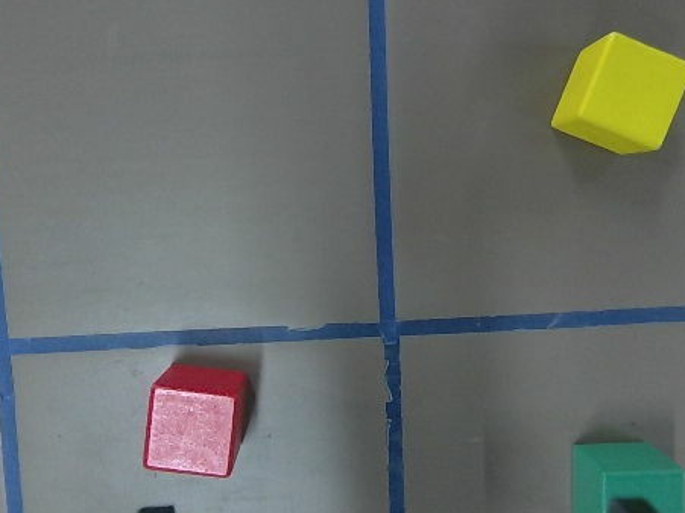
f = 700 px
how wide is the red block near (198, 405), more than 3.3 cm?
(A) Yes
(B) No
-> (A) Yes
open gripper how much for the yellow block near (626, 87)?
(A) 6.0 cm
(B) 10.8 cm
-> (A) 6.0 cm
